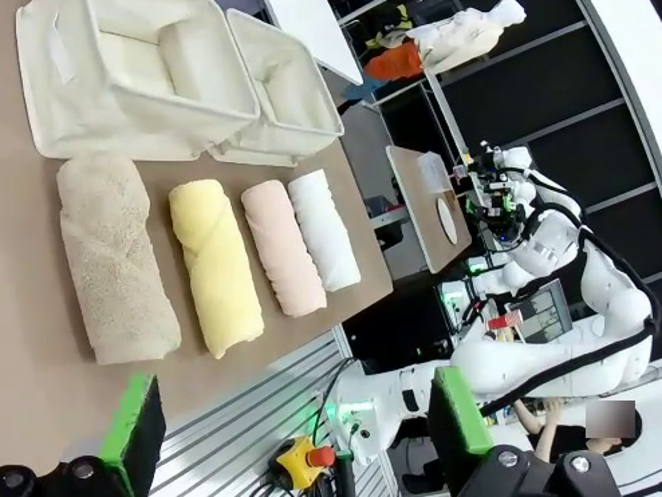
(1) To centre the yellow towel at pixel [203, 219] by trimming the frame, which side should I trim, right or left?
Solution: Right
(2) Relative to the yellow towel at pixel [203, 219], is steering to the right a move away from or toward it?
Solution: Away from
